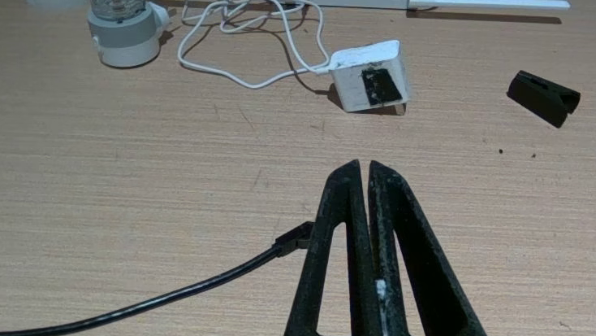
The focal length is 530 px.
Find the distance between pixel (203, 127) and the camera. (in inches)
17.9
Give the depth of pixel (69, 120) relative to the camera. (in inches)
18.2
If I'm looking through this camera, how far away is pixel (245, 277)? (in inches)
13.4
Does the white adapter near (372, 75) lie farther from the camera than pixel (468, 262)?
yes
